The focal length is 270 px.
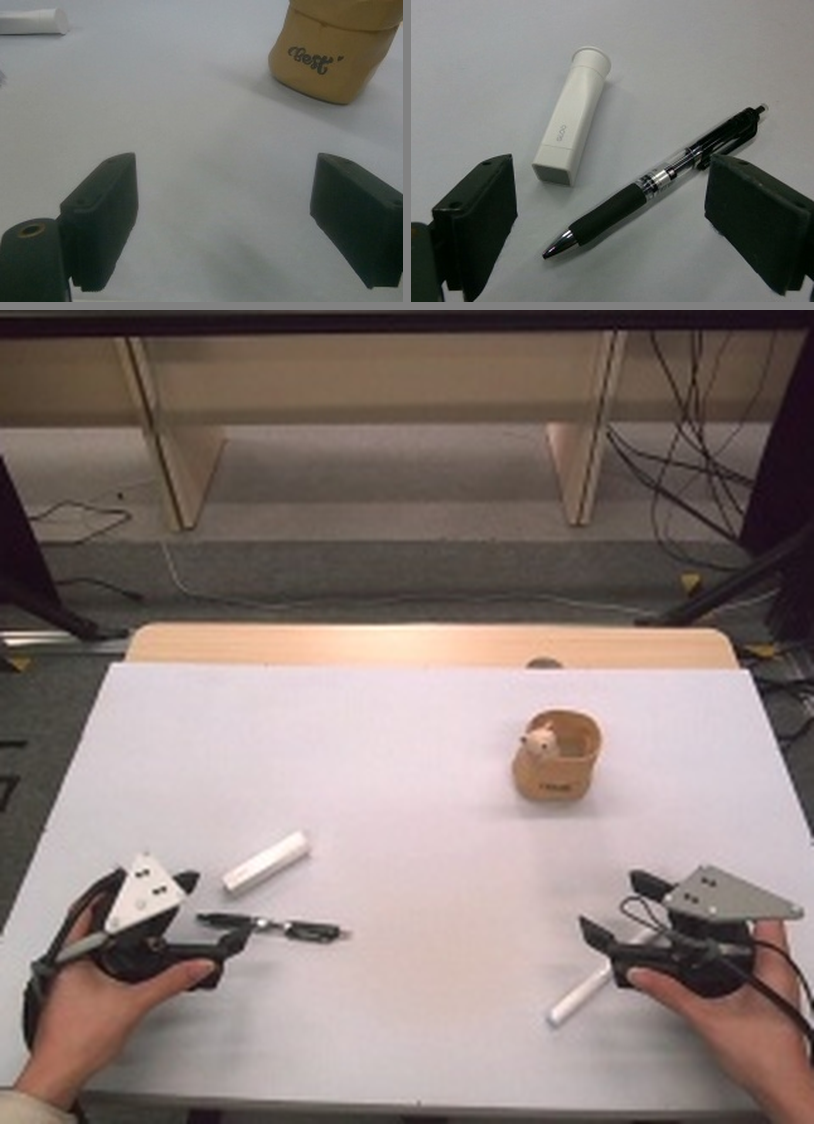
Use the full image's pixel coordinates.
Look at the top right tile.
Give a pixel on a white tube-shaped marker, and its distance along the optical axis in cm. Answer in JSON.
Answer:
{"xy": [570, 128], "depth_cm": 14.3}

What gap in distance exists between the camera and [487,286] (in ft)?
0.38

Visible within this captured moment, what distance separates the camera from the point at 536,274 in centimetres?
11.9

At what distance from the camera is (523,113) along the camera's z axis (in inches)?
6.93

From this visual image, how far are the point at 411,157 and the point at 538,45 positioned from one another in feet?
0.42

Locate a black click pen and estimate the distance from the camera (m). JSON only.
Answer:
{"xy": [655, 182], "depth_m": 0.137}

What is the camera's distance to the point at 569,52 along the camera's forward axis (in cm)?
21.5

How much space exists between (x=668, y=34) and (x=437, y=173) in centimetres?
19.9

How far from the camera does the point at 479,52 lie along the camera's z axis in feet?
0.71

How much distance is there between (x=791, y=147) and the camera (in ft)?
0.53

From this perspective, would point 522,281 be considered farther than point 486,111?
No

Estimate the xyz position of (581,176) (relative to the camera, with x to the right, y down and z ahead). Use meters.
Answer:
(-0.017, 0.014, 0.149)

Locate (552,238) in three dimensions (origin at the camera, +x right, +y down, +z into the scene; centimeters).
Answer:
(-2.9, 4.2, 12.9)

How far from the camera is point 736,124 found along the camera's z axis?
160 mm

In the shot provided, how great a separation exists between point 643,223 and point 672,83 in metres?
0.10

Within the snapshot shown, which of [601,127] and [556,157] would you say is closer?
[556,157]

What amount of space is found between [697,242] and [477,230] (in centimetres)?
10.0

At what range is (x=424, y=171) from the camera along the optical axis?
149mm

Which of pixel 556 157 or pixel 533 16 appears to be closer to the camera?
pixel 556 157
